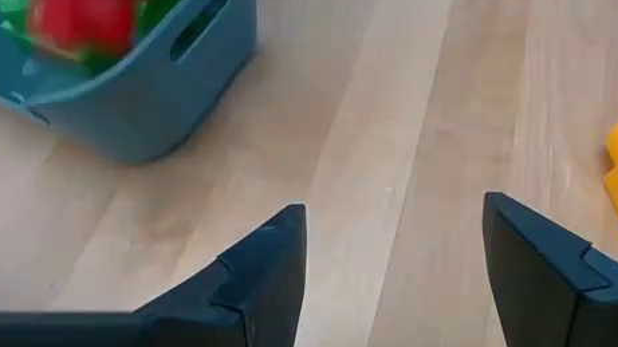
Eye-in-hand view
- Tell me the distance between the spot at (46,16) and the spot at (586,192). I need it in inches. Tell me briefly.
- The spot at (586,192) lies at a distance from the spot at (46,16) of about 10.5 inches.
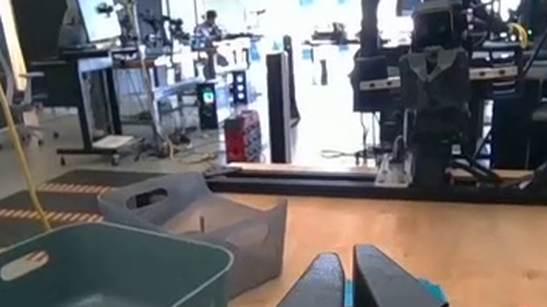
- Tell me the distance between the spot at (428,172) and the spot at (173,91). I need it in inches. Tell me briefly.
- The spot at (173,91) lies at a distance from the spot at (428,172) of about 152.2 inches.
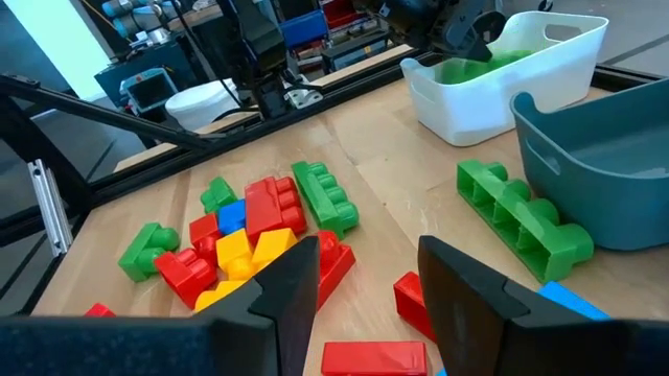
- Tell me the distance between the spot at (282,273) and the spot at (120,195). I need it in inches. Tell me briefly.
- The spot at (120,195) lies at a distance from the spot at (282,273) of about 23.5 inches.
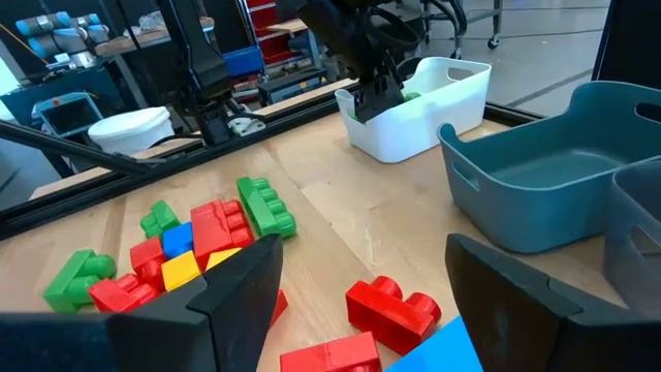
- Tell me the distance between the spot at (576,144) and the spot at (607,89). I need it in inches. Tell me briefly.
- The spot at (607,89) lies at a distance from the spot at (576,144) of about 2.5 inches.
